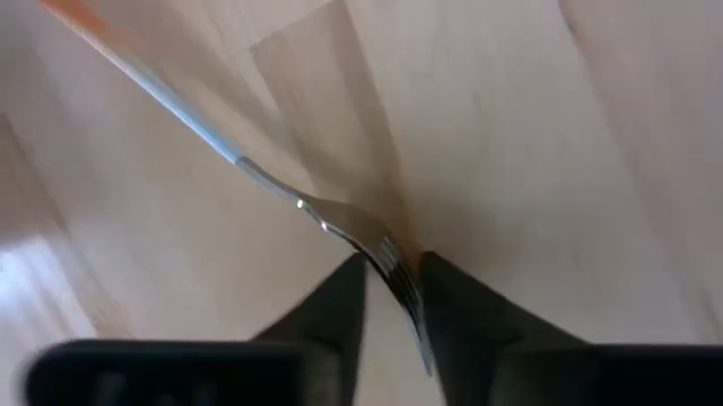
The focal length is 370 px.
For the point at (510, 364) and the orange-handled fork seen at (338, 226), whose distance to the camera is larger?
the orange-handled fork seen at (338, 226)

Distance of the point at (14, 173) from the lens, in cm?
12.0 cm

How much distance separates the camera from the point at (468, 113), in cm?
10.2 cm

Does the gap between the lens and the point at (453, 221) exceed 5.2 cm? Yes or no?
yes

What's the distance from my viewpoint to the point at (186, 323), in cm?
12.1 cm

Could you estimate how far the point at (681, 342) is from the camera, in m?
0.104 m

